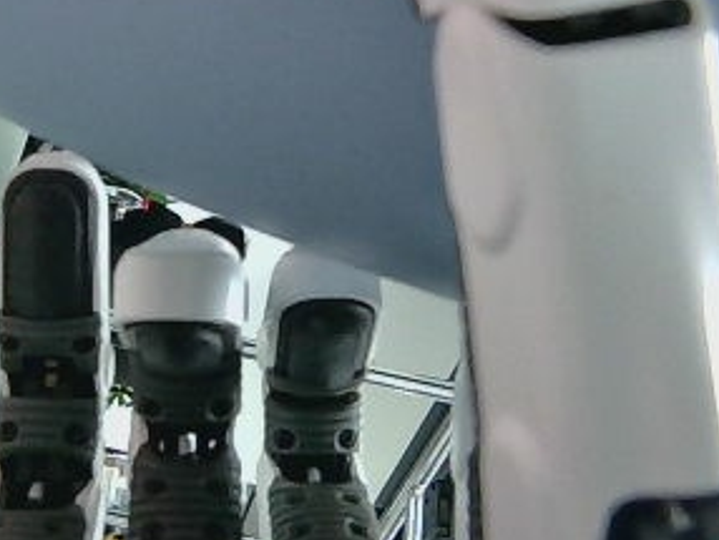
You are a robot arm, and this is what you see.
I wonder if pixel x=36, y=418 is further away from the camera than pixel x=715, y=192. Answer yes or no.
yes
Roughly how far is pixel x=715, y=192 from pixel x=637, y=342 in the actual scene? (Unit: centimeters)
1.4
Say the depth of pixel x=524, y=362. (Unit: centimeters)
9.6
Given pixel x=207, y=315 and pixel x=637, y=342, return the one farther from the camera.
pixel x=207, y=315
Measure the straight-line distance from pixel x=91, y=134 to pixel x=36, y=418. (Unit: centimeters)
6.7
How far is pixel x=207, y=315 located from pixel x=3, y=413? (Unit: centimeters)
4.0
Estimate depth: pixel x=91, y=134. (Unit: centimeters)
15.0
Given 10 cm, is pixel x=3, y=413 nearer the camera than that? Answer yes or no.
no
